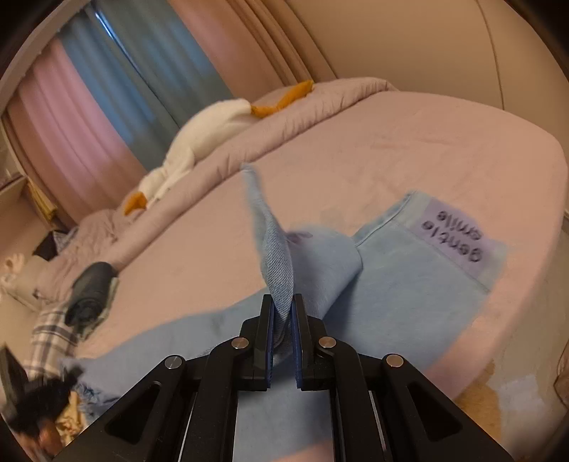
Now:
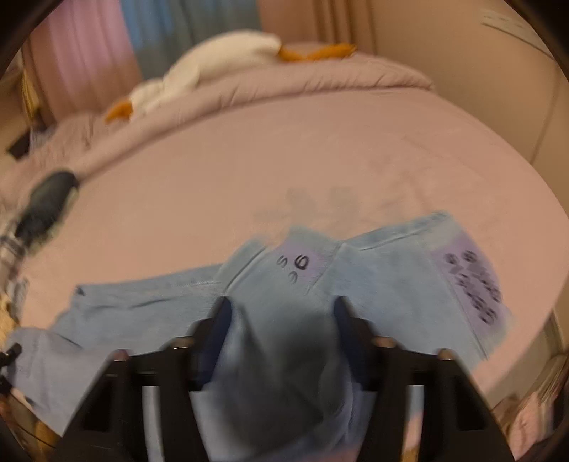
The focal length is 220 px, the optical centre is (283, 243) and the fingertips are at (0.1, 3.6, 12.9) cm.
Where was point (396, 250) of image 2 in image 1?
[379, 239]
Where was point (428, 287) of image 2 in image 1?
[411, 253]
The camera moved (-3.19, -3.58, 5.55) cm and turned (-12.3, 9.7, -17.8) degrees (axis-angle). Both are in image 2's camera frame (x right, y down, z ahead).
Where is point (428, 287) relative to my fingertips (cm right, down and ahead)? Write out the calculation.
Match in image 1: (411, 253)
Lens distortion: too large to triangulate
Estimated depth ~ 15.6 cm
Right of the camera ~ 12.4 cm
Down from the camera ~ 3.7 cm
Offset = (right, down, depth) - fingertips = (12.4, 3.7, 15.6) - (0.1, 3.6, 12.9) = (12.3, 0.1, 2.7) cm
Between the fingers? no
